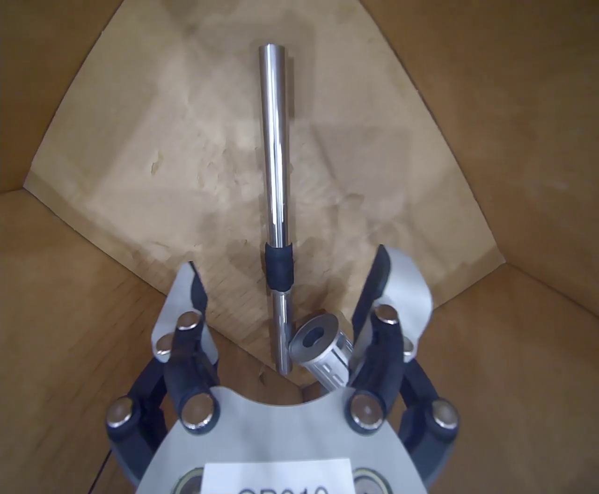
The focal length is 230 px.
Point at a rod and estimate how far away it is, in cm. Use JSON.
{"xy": [275, 126], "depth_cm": 12.0}
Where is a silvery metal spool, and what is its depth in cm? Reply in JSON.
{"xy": [319, 347], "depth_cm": 16.2}
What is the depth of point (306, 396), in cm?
23.3
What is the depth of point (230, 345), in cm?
20.1
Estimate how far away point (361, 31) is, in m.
0.116
